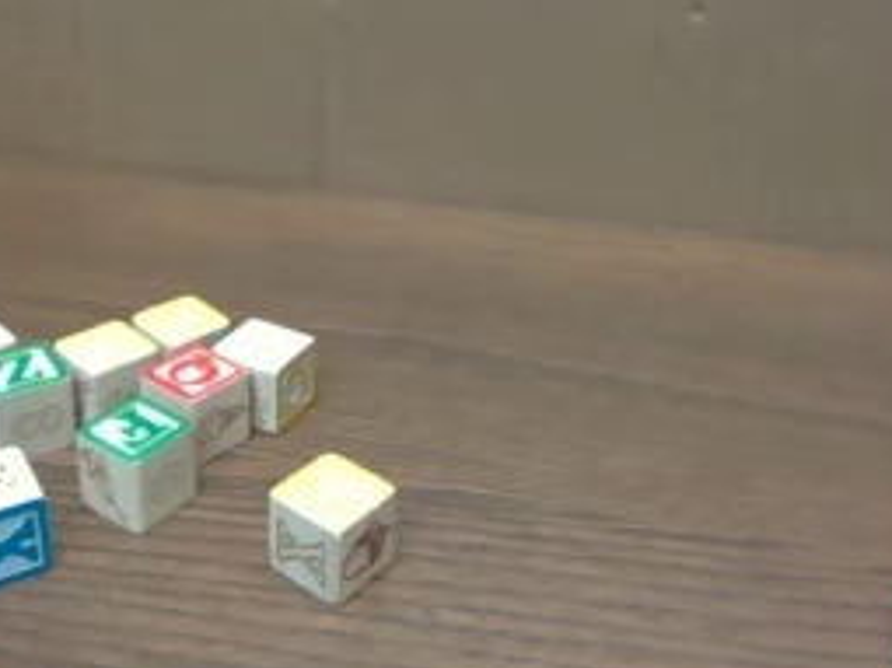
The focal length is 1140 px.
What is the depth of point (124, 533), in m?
0.38
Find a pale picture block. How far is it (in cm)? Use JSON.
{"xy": [330, 540], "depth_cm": 34.5}
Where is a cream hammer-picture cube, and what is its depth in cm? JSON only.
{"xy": [138, 452], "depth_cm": 37.6}
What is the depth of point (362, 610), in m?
0.35
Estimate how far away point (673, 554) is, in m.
0.38
